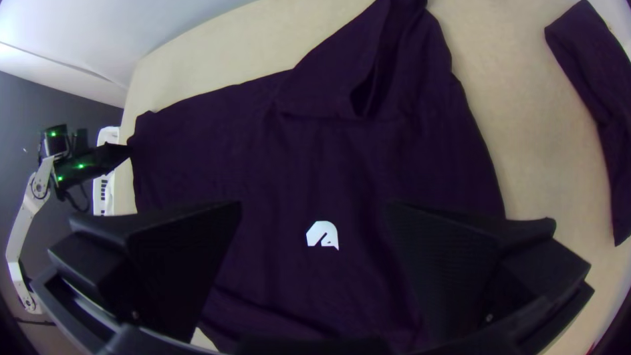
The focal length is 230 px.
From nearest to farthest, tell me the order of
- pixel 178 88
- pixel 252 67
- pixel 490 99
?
1. pixel 490 99
2. pixel 252 67
3. pixel 178 88

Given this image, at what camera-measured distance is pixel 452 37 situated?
0.588 ft

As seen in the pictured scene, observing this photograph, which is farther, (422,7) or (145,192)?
(145,192)

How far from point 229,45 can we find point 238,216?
32.9 cm

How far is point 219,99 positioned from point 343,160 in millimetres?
212

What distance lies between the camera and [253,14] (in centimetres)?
29.3

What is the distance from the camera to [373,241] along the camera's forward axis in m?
0.200

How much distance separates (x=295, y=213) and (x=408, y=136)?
0.445 feet

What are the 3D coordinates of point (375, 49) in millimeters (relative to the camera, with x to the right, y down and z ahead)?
(56, -117, 183)

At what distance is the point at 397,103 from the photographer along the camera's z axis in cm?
19.2

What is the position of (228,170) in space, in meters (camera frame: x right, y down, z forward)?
(-0.111, -0.007, 0.280)

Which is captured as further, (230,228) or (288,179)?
(288,179)

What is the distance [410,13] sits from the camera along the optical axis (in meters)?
0.180

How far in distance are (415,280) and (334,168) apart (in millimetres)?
151

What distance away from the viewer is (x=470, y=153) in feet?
0.539

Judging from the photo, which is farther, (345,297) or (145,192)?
(145,192)

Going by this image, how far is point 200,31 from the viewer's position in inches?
13.79

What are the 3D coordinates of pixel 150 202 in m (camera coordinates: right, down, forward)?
(-0.330, 0.061, 0.375)

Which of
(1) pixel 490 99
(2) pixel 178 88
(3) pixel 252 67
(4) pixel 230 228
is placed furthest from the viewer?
(2) pixel 178 88

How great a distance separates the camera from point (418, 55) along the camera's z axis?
181 millimetres

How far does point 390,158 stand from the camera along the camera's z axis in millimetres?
200

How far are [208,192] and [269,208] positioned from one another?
10.6cm

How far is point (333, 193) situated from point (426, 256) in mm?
149
